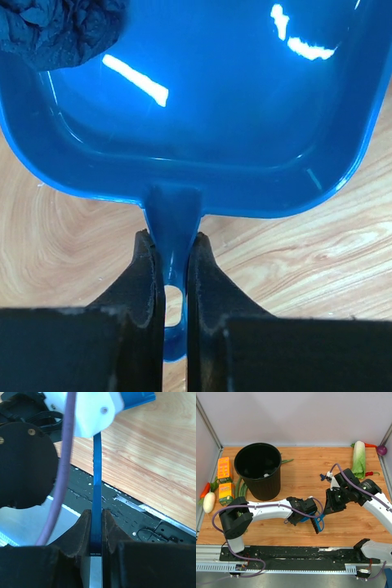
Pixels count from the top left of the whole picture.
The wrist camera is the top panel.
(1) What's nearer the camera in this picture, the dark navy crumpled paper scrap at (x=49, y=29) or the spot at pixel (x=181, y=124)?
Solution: the dark navy crumpled paper scrap at (x=49, y=29)
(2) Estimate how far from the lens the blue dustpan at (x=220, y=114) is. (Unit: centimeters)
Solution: 12.6 cm
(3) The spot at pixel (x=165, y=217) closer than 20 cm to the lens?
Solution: yes
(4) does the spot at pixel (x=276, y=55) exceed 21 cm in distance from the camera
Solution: no
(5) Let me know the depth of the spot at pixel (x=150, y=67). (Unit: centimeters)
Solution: 12.0 cm
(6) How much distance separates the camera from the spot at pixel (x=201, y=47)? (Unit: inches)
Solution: 4.6 in
